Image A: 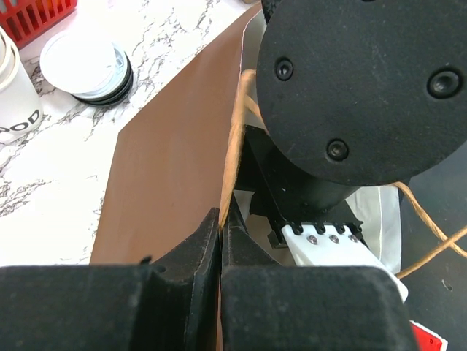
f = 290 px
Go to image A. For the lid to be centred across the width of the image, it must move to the right.
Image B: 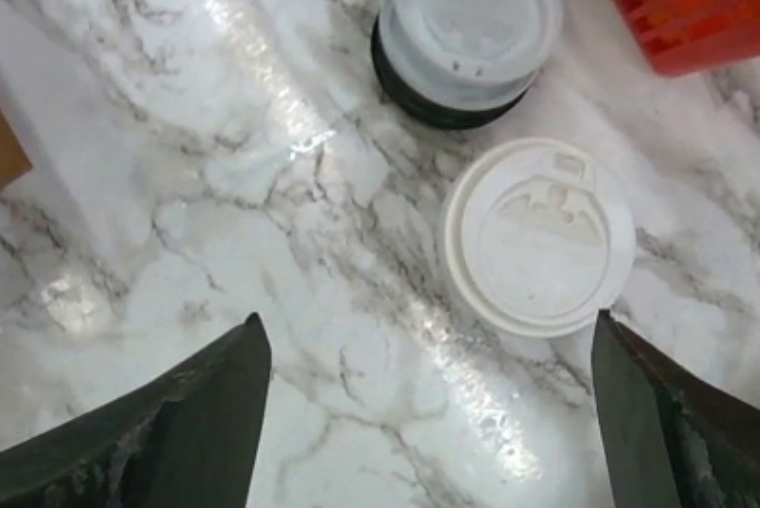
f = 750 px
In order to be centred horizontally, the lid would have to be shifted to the left.
